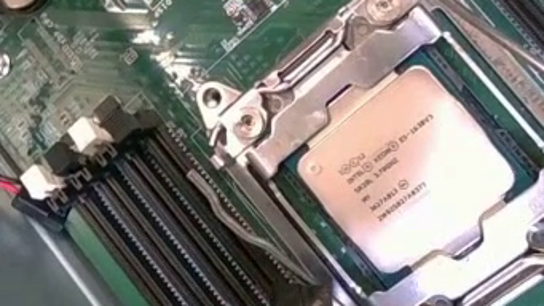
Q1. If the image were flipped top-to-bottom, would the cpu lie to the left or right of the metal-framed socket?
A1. right

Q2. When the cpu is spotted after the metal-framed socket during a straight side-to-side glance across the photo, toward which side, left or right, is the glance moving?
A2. right

